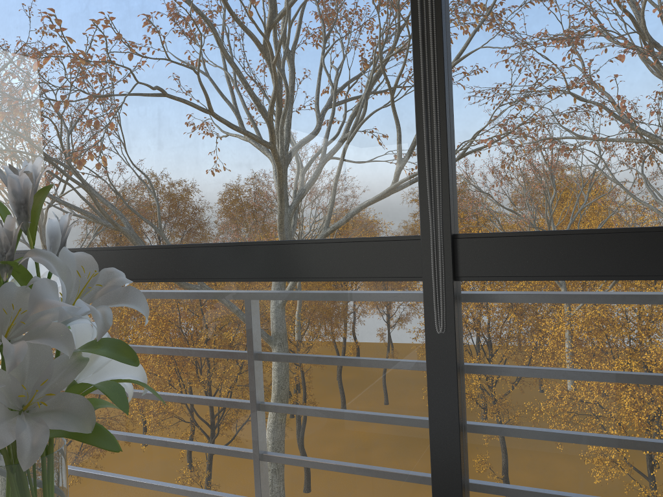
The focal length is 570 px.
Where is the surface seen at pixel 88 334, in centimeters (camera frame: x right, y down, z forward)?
(-47, 18, 110)

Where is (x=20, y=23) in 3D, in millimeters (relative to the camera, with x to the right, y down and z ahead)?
(-2001, -1410, 3692)

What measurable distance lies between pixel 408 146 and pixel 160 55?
167 centimetres

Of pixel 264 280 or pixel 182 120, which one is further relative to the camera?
pixel 182 120

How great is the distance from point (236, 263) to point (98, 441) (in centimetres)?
52

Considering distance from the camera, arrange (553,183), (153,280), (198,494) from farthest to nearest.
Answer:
(553,183) > (198,494) > (153,280)

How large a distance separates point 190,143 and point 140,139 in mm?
410

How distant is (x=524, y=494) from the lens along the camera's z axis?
149 inches

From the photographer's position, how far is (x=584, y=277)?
1047 millimetres

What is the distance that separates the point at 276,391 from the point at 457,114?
38.2 feet

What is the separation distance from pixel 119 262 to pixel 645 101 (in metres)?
2.36

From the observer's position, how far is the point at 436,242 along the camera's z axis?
3.72ft

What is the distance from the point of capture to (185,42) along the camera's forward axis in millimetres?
3459

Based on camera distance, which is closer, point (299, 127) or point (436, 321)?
point (436, 321)

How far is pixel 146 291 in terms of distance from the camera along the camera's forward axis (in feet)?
17.5

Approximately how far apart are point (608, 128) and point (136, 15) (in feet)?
9.03

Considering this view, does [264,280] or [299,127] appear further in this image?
[299,127]

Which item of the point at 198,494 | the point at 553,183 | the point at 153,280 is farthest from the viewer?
the point at 553,183

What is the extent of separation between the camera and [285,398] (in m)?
13.9

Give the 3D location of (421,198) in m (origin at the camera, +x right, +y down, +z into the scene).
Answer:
(0.18, -0.09, 1.14)

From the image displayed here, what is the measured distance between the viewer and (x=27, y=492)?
3.17 feet

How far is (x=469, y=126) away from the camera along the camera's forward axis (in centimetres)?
298

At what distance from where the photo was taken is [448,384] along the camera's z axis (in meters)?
1.14
